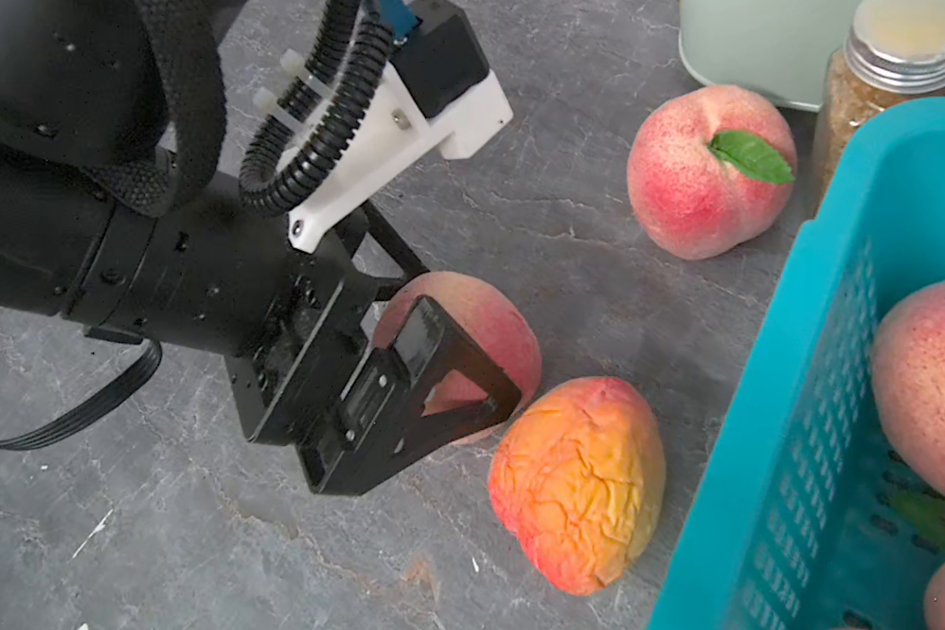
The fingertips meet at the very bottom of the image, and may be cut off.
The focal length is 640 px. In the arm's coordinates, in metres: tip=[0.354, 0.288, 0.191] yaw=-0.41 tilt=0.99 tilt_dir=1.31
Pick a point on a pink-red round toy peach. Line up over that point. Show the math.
Pink-red round toy peach: at (713, 159)
Spot straight below the gripper: (665, 628)
Error right in the image ≈ 0.037 m
Error up in the image ≈ 0.170 m
Image right, in the arm's axes = (cos(yaw), sin(yaw)) = (cos(-0.41), sin(-0.41)) = (0.917, -0.399)
Image up, in the arm's axes = (-sin(yaw), cos(yaw)) = (0.399, 0.917)
Move = error right × image right + error up × image up = 0.037 × (0.917, -0.399) + 0.170 × (0.399, 0.917) = (0.102, 0.141) m
Target = tip + move = (0.354, 0.288) + (0.102, 0.141) = (0.456, 0.429) m
Length of the move = √(0.102² + 0.141²) = 0.174 m
Lined up before the move (within 0.02 m)? 0.174 ≥ 0.02, so no
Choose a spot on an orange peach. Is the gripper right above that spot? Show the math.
Orange peach: at (580, 459)
Spot straight below the gripper: (665, 628)
Error right in the image ≈ -0.022 m
Error up in the image ≈ 0.050 m
Image right, in the arm's axes = (cos(yaw), sin(yaw)) = (cos(-0.41), sin(-0.41)) = (0.917, -0.399)
Image up, in the arm's axes = (-sin(yaw), cos(yaw)) = (0.399, 0.917)
Move = error right × image right + error up × image up = -0.022 × (0.917, -0.399) + 0.050 × (0.399, 0.917) = (0.000, 0.055) m
Target = tip + move = (0.354, 0.288) + (0.000, 0.055) = (0.354, 0.343) m
Length of the move = √(0.000² + 0.055²) = 0.055 m
Lined up (within 0.02 m)? 0.055 ≥ 0.02, so no
